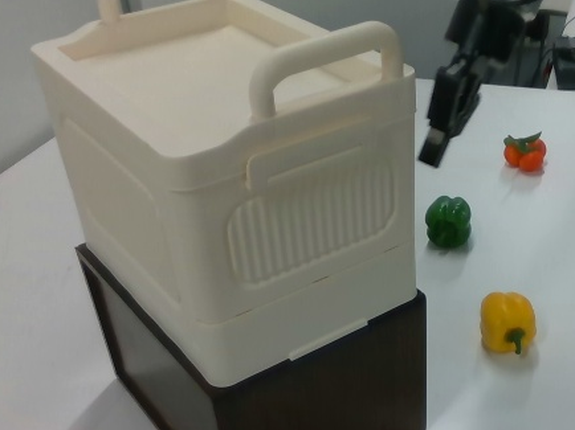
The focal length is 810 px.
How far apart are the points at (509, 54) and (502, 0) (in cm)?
5.6
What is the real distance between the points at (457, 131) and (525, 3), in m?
0.155
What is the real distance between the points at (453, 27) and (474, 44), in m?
0.034
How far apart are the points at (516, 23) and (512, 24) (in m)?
0.005
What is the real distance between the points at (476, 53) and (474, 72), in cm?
2.6
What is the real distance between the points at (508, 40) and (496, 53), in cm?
1.9
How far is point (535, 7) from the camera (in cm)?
84.5
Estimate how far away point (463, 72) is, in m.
0.840
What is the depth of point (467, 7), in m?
0.845
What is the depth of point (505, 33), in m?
0.841
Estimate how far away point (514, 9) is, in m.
0.844
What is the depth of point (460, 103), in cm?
86.4
